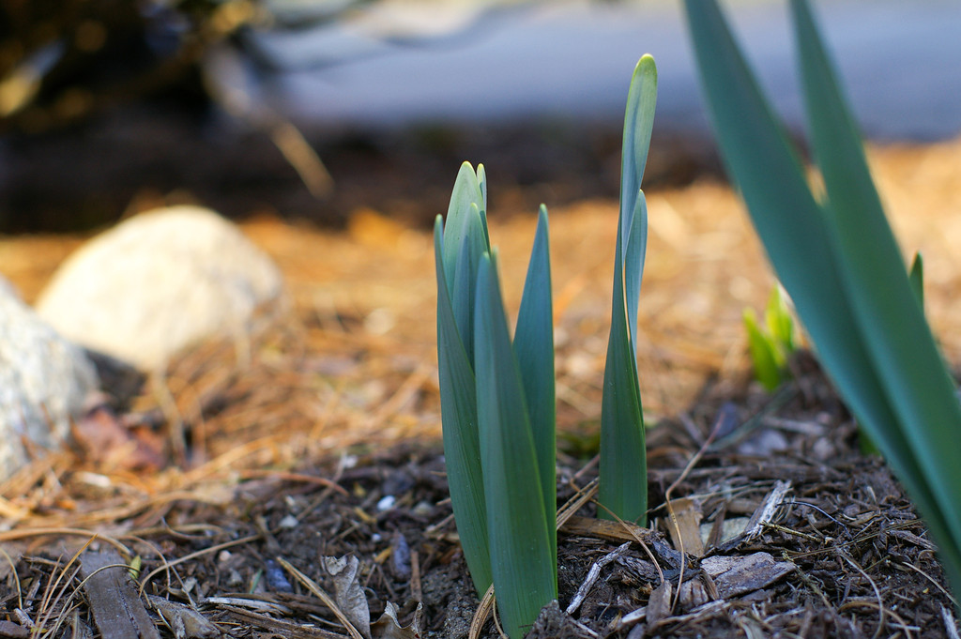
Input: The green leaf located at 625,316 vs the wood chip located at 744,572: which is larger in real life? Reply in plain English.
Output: That would be the green leaf.
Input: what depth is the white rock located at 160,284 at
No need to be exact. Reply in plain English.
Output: Roughly 476mm.
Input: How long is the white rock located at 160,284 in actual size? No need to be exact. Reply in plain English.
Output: Approximately 132mm.
